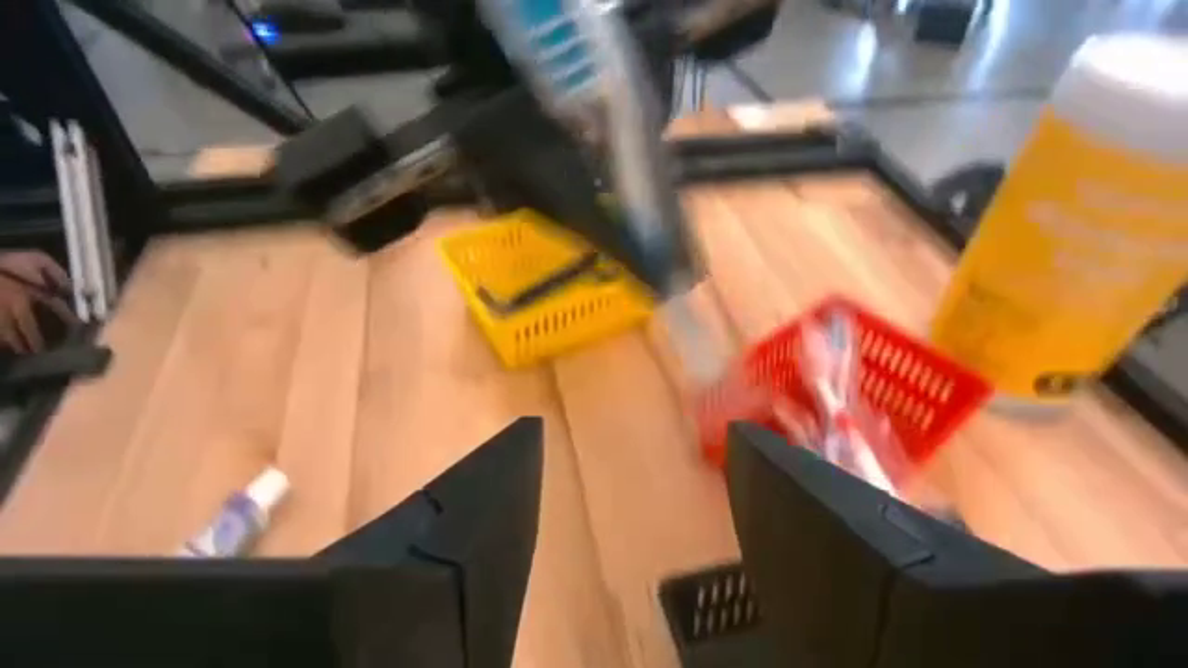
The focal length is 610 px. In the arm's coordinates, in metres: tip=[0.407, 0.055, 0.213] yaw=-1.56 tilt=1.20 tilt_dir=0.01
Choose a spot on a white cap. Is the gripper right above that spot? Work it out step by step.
White cap: pixel (266, 490)
Where the gripper would land: below the picture
Error right in the picture: about -0.192 m
Error up in the picture: about 0.125 m
Picture right, in the arm's axes = (cos(yaw), sin(yaw)) = (cos(-1.56), sin(-1.56)) = (0.011, -1.000)
Picture up, in the arm's axes = (-sin(yaw), cos(yaw)) = (1.000, 0.011)
Move = error right * picture right + error up * picture up = -0.192 * (0.011, -1.000) + 0.125 * (1.000, 0.011) = (0.123, 0.193) m
Target = tip + move = (0.407, 0.055) + (0.123, 0.193) = (0.530, 0.248) m
Distance to move = sqrt(0.123^2 + 0.193^2) = 0.229 m
Lined up (within 0.02 m)? 0.229 >= 0.02, so no
